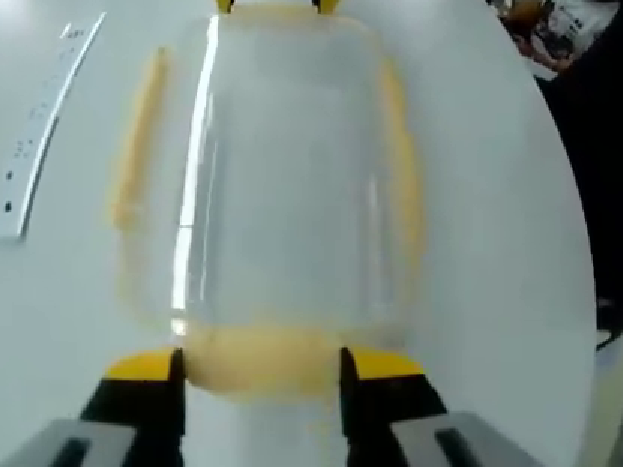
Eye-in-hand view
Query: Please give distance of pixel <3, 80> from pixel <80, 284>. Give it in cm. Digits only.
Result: 32
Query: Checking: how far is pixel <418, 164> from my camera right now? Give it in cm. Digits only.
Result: 25
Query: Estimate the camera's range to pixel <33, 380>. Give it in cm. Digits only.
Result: 16
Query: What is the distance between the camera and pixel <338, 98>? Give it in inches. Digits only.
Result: 10
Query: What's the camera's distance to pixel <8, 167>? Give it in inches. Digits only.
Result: 8
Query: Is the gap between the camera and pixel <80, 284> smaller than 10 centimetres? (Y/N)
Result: N.
